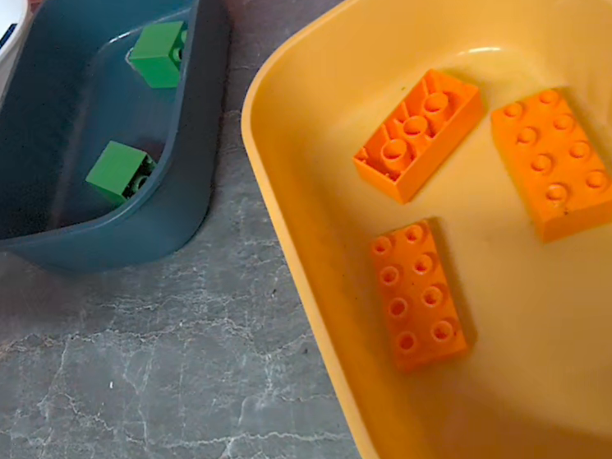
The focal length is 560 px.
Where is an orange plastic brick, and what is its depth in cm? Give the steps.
Pixel: (435, 115)
Endpoints: (394, 110), (447, 157)
Size in pixels = sqrt((447 - 394)^2 + (157 - 110)^2) = 71 px
Actual size: about 3.8 cm
Distance from the camera = focal length * actual size / size in pixels = 560 * 3.8 / 71 = 30.0 cm
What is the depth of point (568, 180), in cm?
24.1
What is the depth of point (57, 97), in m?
0.449
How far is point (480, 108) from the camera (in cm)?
28.7
